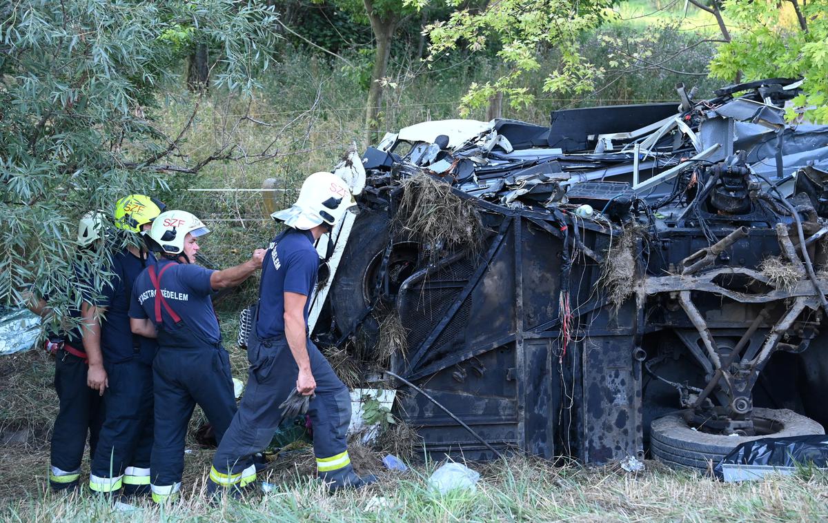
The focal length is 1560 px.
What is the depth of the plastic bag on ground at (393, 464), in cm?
1007.0
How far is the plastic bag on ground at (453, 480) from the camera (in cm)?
898.4
